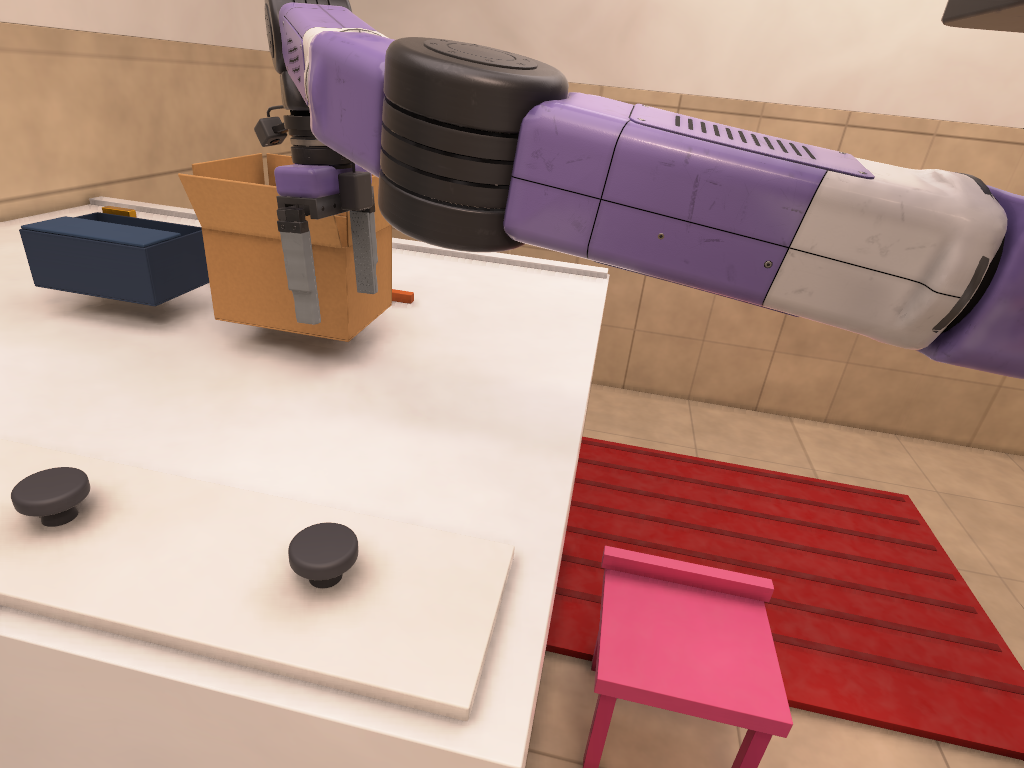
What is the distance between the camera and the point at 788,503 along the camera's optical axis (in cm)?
206.6

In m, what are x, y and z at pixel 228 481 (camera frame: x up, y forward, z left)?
(-0.097, 0.595, 0.283)

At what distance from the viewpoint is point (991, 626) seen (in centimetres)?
164.2

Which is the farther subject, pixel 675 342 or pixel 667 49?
pixel 675 342

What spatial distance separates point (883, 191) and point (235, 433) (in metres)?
0.639

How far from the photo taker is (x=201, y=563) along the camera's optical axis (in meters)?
0.478

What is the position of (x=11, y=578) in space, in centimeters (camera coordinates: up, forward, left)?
(-14.6, 44.8, 37.6)

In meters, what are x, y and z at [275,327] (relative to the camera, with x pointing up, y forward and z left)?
(0.078, 0.823, 0.326)

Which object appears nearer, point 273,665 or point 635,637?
point 273,665

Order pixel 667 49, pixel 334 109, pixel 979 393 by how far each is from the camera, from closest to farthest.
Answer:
1. pixel 334 109
2. pixel 667 49
3. pixel 979 393

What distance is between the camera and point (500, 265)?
4.488 feet

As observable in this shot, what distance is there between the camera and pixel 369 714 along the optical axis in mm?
395

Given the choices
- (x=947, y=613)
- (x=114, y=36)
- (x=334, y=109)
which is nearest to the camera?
(x=334, y=109)

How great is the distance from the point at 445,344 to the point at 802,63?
1957 mm

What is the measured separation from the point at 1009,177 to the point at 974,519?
48.58 inches

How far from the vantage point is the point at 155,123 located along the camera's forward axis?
5.546 ft

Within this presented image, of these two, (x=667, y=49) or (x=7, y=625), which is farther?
(x=667, y=49)

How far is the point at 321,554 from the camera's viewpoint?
45.1 centimetres

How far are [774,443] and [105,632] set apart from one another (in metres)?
2.468

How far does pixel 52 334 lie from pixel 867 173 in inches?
39.28

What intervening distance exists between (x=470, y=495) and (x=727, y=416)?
7.448 ft

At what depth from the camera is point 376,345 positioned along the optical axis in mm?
916

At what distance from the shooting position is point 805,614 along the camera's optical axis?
1.619 metres
